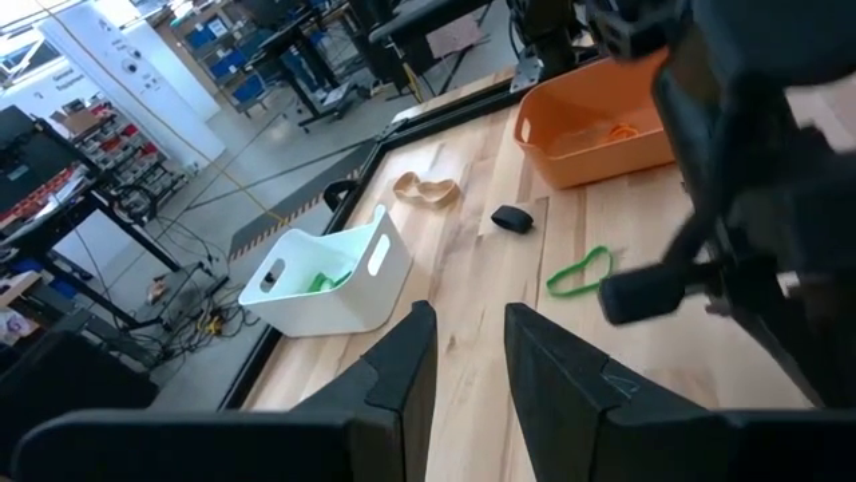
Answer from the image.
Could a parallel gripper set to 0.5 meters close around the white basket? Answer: yes
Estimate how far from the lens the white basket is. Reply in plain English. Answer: Approximately 0.476 meters.
